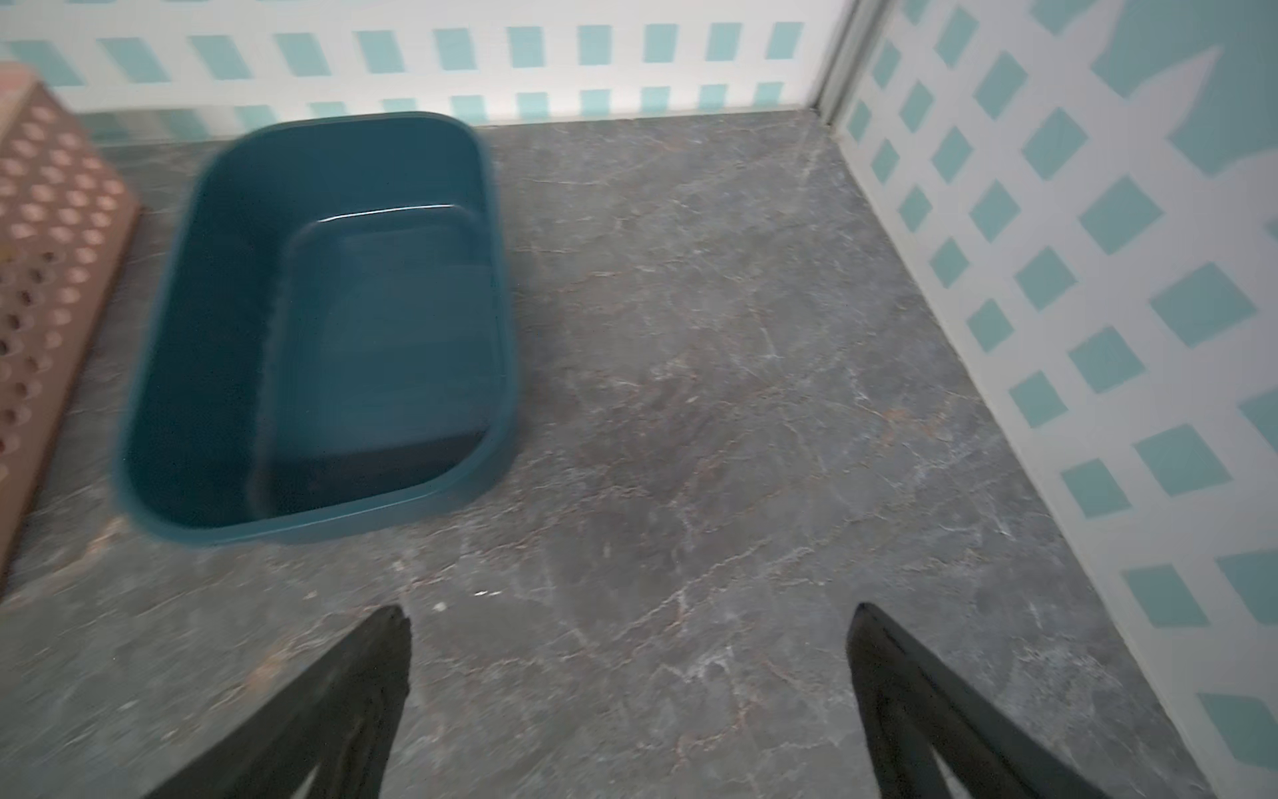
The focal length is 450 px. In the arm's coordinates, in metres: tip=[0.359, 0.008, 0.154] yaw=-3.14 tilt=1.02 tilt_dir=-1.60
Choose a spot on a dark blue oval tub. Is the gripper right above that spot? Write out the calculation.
Dark blue oval tub: pixel (321, 417)
Going straight down, the gripper lands at: (608, 658)
Offset right in the image: about -0.168 m
Offset up in the image: about 0.113 m
Image right, in the arm's axes = (cos(yaw), sin(yaw)) = (cos(-3.14), sin(-3.14)) = (-1.000, -0.002)
Image up, in the arm's axes = (-sin(yaw), cos(yaw)) = (0.002, -1.000)
Move = offset right * image right + offset up * image up = -0.168 * (-1.000, -0.002) + 0.113 * (0.002, -1.000) = (0.168, -0.113) m
New position = tip + move = (0.359, 0.008) + (0.168, -0.113) = (0.527, -0.105) m
Distance to move = sqrt(0.168^2 + (-0.113)^2) = 0.202 m
Lined up (within 0.02 m)? 0.202 >= 0.02, so no
